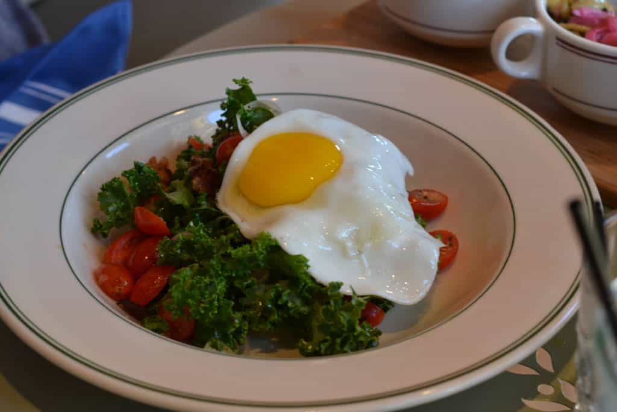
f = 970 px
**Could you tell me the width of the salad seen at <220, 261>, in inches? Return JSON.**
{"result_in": 5}

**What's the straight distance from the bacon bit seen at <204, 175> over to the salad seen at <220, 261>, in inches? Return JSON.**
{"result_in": 3}

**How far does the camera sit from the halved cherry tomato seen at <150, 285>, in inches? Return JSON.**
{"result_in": 17}

